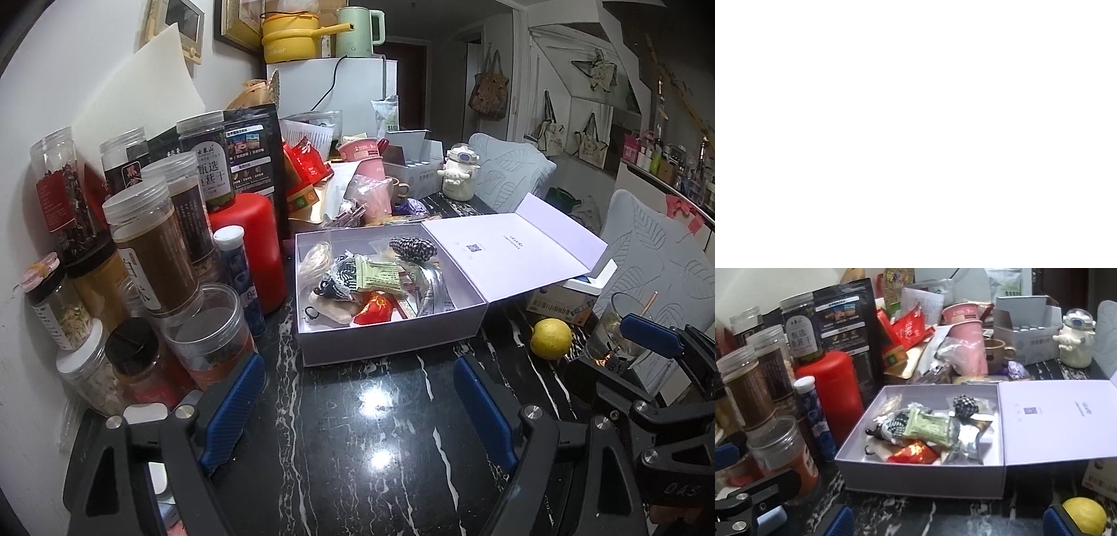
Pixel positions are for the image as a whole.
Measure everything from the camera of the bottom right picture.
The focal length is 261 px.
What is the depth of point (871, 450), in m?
0.40
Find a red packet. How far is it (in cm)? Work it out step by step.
Position in the image: (915, 457)
Opposite edges: (895, 452), (938, 453)
Apparent span = √((938 - 895)² + (453 - 452)²) = 43 px
Actual span ≈ 6.4 cm
Distance from the camera = focal length · actual span / apparent span = 261 · 6.4 / 43 = 38.8 cm
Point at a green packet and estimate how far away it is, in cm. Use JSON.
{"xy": [929, 426], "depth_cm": 39.6}
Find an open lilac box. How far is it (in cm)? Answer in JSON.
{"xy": [924, 478], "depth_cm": 31.9}
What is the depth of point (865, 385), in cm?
50.5
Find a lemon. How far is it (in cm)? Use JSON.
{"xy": [1084, 516], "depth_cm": 23.2}
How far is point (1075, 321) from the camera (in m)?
0.59
